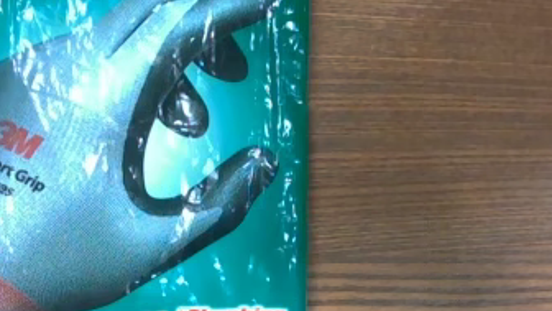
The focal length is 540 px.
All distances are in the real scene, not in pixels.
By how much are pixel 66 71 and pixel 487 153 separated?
153 mm

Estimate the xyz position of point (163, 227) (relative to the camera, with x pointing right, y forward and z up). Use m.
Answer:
(-0.034, 0.159, -0.022)

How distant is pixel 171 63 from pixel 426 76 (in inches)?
3.79

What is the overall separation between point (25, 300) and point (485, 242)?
16.2 cm

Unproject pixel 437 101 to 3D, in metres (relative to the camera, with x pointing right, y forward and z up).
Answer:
(0.061, 0.203, 0.020)

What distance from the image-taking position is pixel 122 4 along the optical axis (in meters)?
0.16

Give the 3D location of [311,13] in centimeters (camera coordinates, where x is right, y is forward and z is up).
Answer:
(1.2, 19.2, 5.0)

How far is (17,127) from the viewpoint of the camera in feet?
0.49

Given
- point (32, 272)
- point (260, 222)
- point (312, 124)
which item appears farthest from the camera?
point (312, 124)

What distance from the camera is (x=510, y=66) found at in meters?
0.21

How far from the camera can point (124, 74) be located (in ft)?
0.52

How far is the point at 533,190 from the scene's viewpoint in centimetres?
21.1

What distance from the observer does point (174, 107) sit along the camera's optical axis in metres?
0.16

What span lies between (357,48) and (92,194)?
0.345 feet

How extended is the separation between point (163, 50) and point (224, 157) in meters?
0.04

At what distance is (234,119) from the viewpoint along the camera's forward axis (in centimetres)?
16.7

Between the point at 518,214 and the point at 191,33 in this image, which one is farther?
the point at 518,214

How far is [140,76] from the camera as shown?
159mm

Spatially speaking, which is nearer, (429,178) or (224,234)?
(224,234)

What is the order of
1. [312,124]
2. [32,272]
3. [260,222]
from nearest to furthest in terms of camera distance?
[32,272]
[260,222]
[312,124]

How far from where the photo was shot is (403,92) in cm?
19.9

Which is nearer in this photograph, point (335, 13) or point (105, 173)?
point (105, 173)
